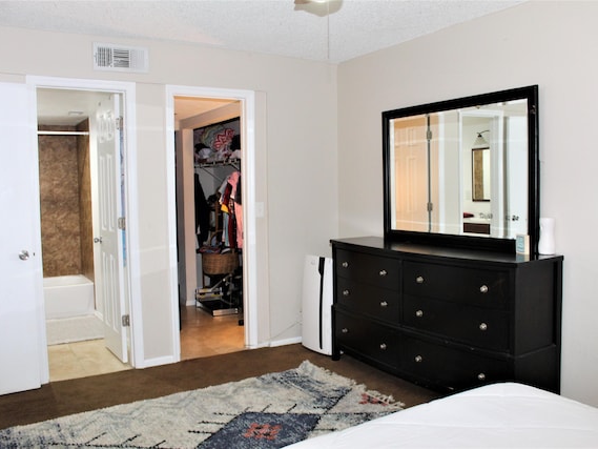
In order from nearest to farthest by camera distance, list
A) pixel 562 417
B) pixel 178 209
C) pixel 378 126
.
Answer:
pixel 562 417
pixel 378 126
pixel 178 209

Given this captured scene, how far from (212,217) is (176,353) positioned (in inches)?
103

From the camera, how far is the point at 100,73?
156 inches

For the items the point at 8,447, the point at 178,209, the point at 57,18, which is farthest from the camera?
the point at 178,209

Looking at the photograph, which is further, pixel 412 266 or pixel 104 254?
pixel 104 254

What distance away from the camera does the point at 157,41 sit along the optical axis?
413 centimetres

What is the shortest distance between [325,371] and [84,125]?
179 inches

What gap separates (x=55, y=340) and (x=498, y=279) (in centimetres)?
388

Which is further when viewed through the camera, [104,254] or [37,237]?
[104,254]

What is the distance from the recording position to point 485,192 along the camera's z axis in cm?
361

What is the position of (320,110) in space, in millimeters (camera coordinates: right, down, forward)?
(182, -986, 4935)

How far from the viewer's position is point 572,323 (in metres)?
3.18

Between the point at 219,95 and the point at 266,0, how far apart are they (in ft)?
4.17

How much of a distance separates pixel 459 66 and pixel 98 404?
3.19 metres

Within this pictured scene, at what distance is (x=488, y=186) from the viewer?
3578 mm

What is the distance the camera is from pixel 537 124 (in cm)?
328

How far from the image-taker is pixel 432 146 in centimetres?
403

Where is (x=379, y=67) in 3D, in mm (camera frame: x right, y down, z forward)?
(640, -1239, 4496)

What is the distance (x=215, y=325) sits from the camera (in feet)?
18.1

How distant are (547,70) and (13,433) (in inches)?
142

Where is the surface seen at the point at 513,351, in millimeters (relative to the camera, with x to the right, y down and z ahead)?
(1140, 676, 3027)

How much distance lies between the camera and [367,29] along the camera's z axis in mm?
3896
